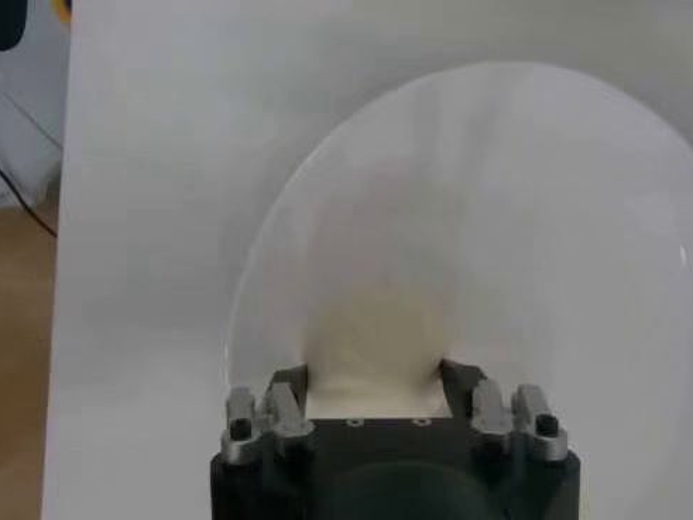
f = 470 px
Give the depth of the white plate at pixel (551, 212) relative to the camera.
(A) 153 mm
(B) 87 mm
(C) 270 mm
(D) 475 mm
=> (C) 270 mm
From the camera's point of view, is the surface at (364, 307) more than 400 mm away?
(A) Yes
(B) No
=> (B) No
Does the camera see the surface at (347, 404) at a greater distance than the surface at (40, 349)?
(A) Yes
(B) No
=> (B) No
